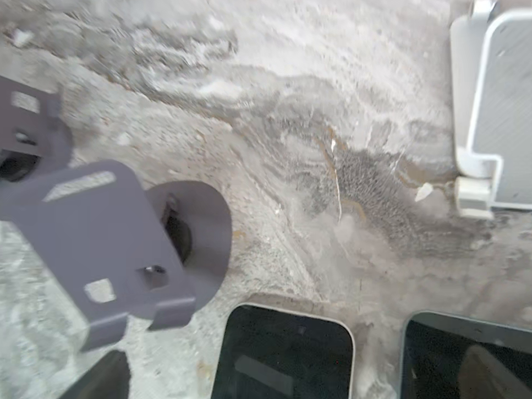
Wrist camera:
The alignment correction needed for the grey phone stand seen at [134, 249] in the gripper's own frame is 7.0 centimetres left and 2.3 centimetres down.
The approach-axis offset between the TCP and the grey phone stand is 7.2 centimetres.
